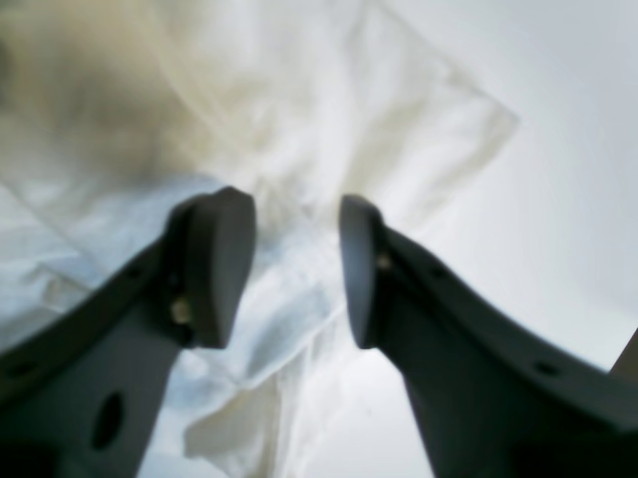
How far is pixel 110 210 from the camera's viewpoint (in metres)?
0.129

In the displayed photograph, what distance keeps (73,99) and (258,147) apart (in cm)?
7.1

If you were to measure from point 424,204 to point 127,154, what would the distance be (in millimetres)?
144

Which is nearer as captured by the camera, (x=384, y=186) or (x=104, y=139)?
(x=104, y=139)

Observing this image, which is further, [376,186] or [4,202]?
[376,186]

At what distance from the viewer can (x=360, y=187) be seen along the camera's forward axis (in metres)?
0.177

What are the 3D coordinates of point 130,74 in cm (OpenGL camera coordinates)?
(-7.0, 6.1, -12.9)

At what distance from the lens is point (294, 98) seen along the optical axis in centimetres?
15.4

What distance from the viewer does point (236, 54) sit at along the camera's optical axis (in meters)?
0.143

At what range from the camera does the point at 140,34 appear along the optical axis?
0.129 metres

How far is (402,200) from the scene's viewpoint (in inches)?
7.47

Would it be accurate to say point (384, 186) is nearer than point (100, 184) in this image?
No

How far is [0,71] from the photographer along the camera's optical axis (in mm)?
116

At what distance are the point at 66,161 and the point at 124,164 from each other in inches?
0.81

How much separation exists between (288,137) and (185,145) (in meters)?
0.043

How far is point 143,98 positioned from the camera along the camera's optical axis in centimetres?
13.2

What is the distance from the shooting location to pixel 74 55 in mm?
123

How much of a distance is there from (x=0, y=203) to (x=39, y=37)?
0.199 feet

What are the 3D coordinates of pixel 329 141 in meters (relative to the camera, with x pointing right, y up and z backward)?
(0.004, 0.044, -0.164)

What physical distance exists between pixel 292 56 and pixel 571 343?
0.277 m

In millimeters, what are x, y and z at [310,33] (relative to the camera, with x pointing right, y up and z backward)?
(-4, 85, -150)
